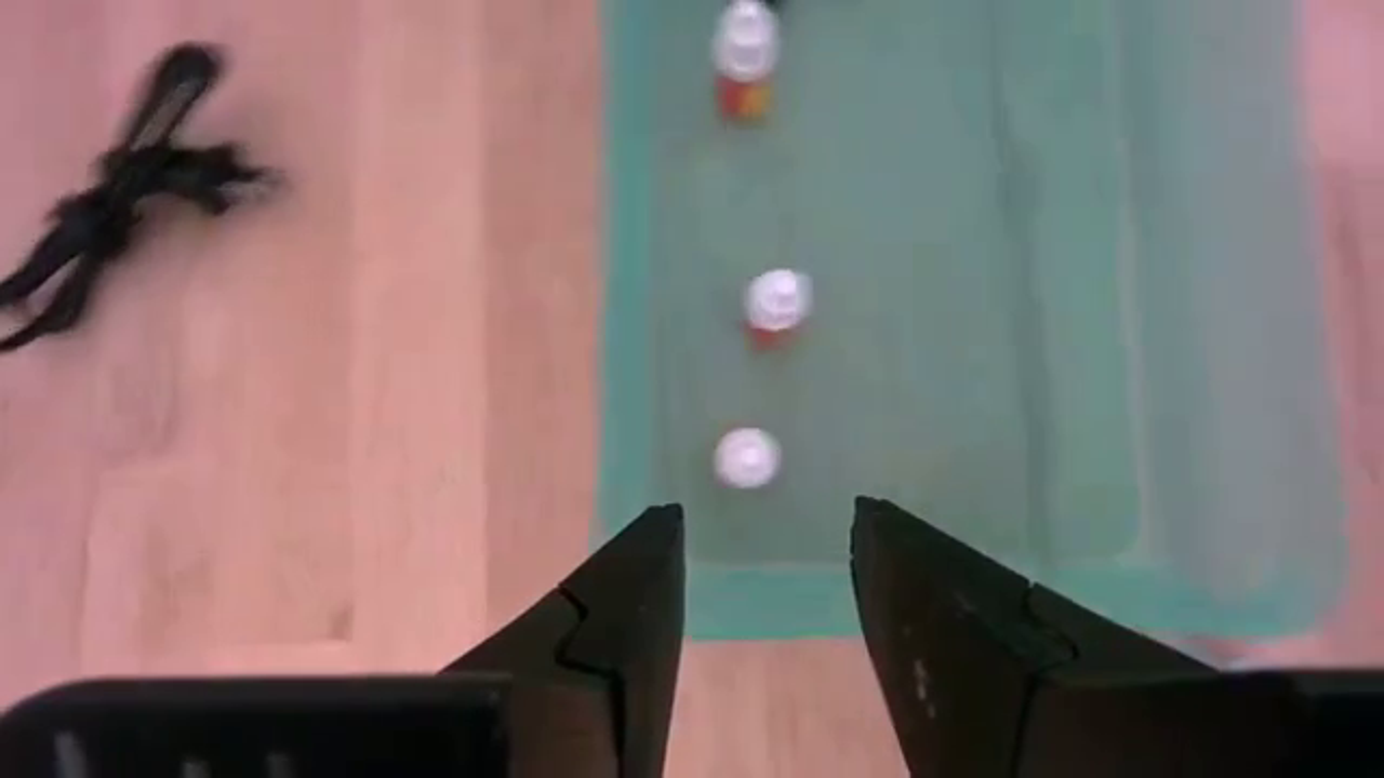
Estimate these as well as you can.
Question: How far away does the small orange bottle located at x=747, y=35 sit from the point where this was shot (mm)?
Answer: 238 millimetres

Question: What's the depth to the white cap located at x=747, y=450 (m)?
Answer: 0.235 metres

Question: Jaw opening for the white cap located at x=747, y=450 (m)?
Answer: 0.021 metres

